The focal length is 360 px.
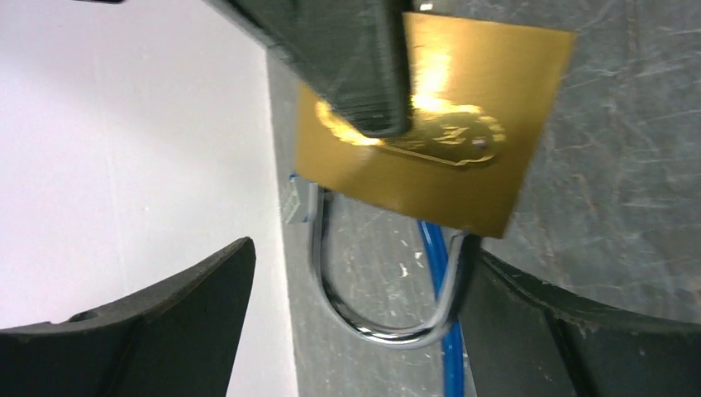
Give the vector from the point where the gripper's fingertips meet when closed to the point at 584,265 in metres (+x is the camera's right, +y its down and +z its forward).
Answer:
(0.101, 0.010, 0.004)

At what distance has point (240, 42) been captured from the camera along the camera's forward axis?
1.893ft

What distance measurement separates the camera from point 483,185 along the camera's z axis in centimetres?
8.7

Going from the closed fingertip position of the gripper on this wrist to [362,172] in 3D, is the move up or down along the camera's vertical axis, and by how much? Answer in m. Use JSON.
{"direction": "up", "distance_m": 0.026}

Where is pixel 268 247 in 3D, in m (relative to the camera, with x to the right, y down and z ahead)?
(-0.150, 0.082, 0.611)

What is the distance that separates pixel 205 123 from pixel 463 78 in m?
0.554

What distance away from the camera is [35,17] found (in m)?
0.463

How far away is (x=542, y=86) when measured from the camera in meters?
0.076

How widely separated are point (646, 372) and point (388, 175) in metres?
0.064

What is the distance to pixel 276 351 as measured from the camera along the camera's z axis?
0.624m

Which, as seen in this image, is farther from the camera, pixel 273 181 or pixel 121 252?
pixel 273 181

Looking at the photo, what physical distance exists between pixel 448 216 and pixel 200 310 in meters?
0.071

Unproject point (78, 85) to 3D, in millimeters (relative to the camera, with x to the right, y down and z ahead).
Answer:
(-380, -156, 485)

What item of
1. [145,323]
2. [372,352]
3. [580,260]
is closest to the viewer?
[145,323]

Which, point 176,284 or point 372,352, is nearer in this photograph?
point 176,284

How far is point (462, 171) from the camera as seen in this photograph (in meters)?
0.087

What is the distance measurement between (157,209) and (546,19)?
0.547 meters

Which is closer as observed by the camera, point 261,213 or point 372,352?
point 372,352

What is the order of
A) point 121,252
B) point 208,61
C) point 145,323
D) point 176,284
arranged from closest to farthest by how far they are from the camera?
point 145,323
point 176,284
point 121,252
point 208,61

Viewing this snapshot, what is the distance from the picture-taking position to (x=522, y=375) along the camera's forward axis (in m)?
0.084

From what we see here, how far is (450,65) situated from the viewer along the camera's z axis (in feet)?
0.260

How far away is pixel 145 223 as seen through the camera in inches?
20.81

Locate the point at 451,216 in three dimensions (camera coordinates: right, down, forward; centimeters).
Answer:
(2.5, 0.4, 9.2)

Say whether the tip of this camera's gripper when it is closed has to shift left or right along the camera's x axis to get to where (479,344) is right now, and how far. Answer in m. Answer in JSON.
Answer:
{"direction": "right", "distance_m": 0.041}

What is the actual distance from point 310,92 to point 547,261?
138 mm

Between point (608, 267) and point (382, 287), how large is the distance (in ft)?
0.633

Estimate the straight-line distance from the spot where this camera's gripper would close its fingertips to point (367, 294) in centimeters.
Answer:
20.5
